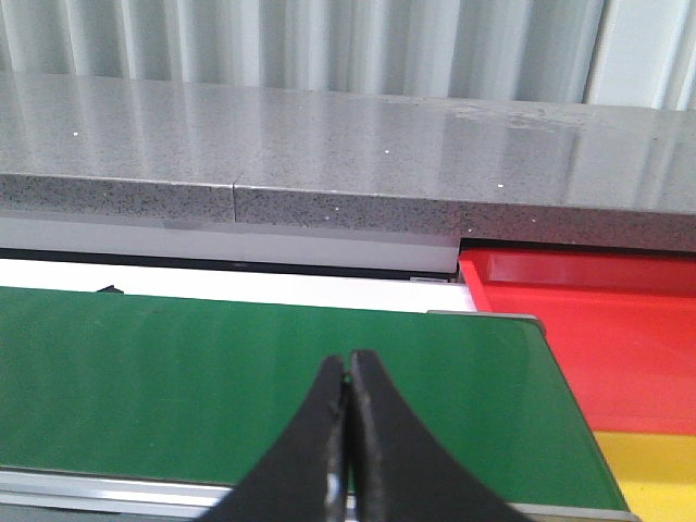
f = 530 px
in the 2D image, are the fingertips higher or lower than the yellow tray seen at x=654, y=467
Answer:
Higher.
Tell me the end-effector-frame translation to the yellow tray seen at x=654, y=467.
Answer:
Right 18.3 centimeters / down 16.8 centimeters / forward 16.3 centimeters.
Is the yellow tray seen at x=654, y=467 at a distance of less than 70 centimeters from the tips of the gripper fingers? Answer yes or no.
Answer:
Yes.
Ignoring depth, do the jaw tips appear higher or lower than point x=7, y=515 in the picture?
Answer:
Higher.
